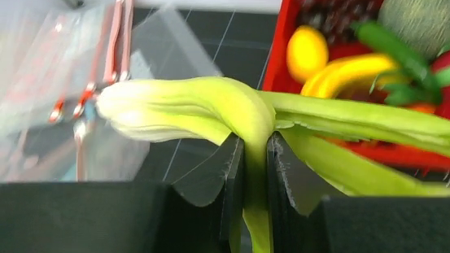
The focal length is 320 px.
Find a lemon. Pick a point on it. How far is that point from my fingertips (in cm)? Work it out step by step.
Where the fingertips would meet: pixel (255, 138), depth ≈ 14.9 cm
Lemon: pixel (308, 53), depth ≈ 47.8 cm
Ahead = object depth − fingertip depth = 47.8 − 14.9 = 32.9 cm
Right of the fingertips ≈ 7.2 cm
Down from the fingertips ≈ -8.8 cm
Straight-line distance = √(ahead² + right² + down²) = √(32.9² + 7.2² + (-8.8)²) = 34.8 cm
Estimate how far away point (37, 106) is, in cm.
63.3
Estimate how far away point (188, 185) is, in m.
0.081
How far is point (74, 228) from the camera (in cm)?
3.1
